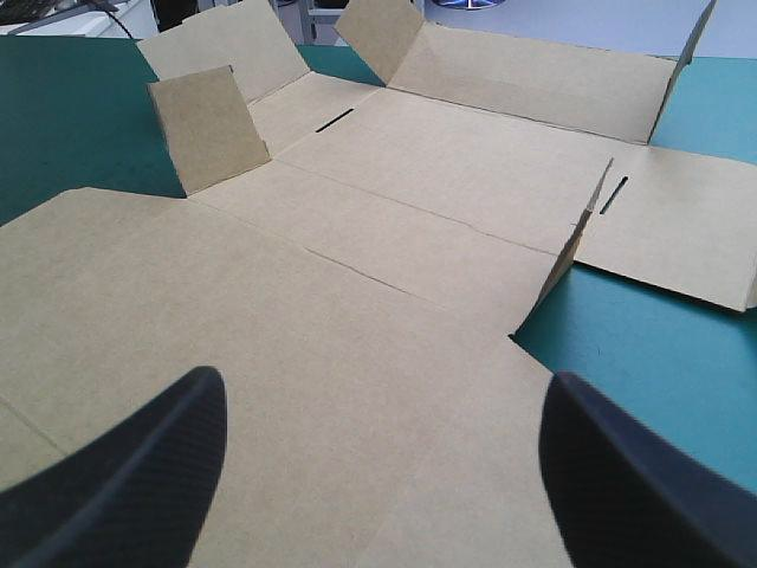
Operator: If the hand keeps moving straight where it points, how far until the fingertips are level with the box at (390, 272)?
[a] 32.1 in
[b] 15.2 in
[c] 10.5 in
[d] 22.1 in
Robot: c
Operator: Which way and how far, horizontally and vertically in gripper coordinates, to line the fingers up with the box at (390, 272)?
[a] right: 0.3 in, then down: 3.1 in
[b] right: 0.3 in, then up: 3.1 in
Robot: a
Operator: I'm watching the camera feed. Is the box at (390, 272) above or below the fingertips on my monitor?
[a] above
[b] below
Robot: a
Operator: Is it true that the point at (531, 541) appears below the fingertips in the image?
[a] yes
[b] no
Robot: a
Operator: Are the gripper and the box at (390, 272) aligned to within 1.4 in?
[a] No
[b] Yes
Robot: a
